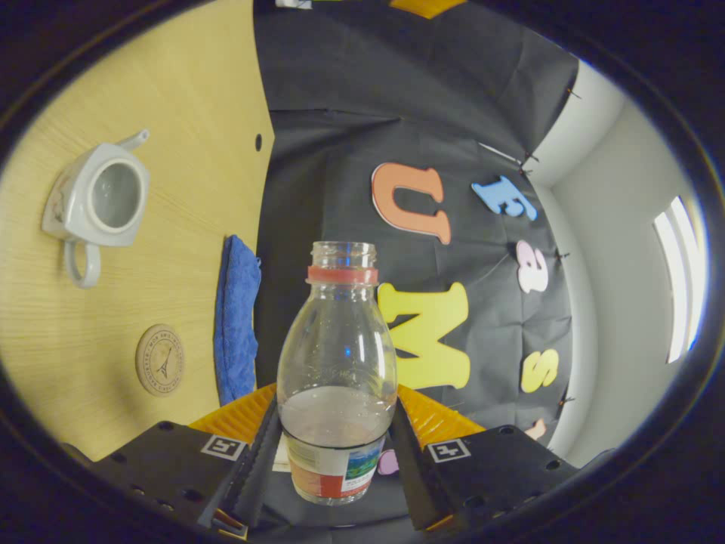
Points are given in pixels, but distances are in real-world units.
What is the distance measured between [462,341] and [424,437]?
2.287ft

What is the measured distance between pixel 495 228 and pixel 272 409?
105.1 centimetres

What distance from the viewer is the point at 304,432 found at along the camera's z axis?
0.088 meters

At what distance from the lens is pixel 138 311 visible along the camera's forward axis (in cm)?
18.8

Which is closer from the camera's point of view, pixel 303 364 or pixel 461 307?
pixel 303 364

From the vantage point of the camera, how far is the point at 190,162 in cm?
28.4

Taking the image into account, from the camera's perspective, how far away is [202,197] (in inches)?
13.73

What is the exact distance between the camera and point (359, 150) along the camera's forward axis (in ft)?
2.791

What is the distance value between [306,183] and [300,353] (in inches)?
30.86

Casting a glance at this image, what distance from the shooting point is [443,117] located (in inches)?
35.67

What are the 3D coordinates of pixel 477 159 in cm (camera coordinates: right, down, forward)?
(61.8, -66.8, 105.1)

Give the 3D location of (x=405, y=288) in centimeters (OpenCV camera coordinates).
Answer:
(12.6, 5.3, 70.8)

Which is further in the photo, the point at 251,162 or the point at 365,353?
the point at 251,162

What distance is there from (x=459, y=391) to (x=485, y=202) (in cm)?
85.5

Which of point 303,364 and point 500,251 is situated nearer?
point 303,364

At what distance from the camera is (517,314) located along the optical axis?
787 millimetres

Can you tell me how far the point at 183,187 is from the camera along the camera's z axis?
28.0 centimetres

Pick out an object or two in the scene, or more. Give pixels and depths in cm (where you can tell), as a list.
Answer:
- water bottle [337,363]
- blue cloth [235,317]: 41.6 cm
